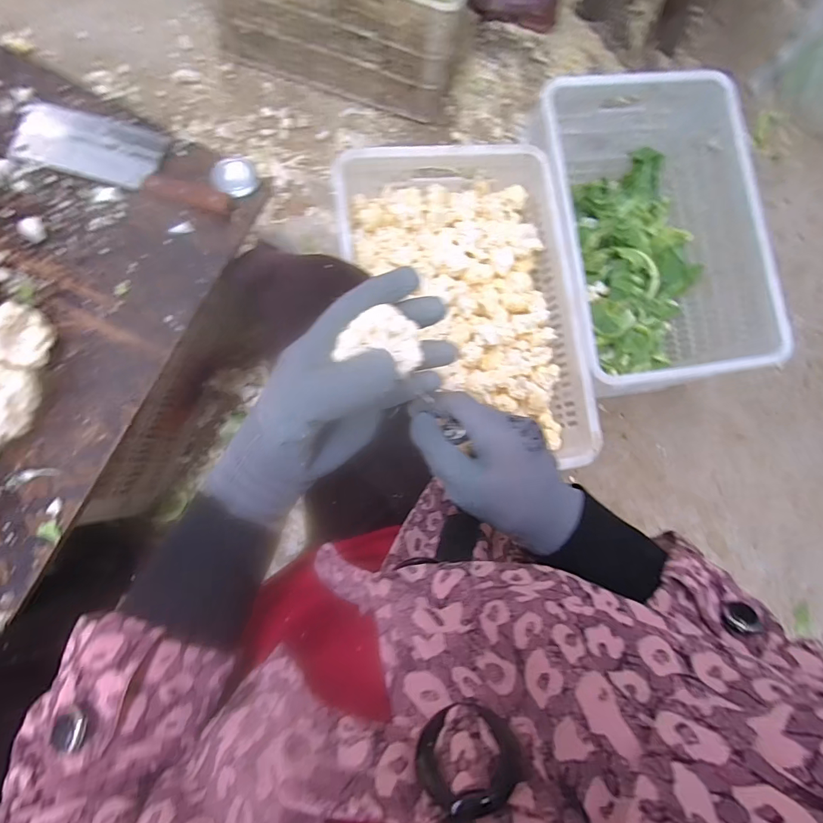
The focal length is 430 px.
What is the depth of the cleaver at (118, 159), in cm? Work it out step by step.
Edges: (8, 145), (233, 207)
Actual span ~ 33.6 cm
Span in the image = sqrt((233 - 8)**2 + (207 - 145)**2) = 233 px
Distance = focal length * actual span / span in the image = 430 * 33.6 / 233 = 62.0 cm
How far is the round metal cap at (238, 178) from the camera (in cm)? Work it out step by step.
Edges: (210, 178), (259, 178)
Actual span ~ 7.2 cm
Span in the image = 259 - 210 = 49 px
Distance = focal length * actual span / span in the image = 430 * 7.2 / 49 = 63.2 cm
